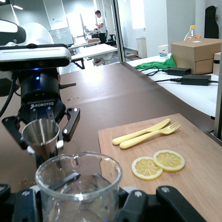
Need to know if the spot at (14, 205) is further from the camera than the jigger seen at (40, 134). no
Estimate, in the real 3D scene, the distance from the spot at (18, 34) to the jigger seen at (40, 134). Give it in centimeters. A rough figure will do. about 18cm
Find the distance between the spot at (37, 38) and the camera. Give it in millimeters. about 320mm
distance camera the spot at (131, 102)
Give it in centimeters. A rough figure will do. about 70cm
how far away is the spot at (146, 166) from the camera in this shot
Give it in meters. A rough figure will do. about 0.35m
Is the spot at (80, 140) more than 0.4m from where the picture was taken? yes
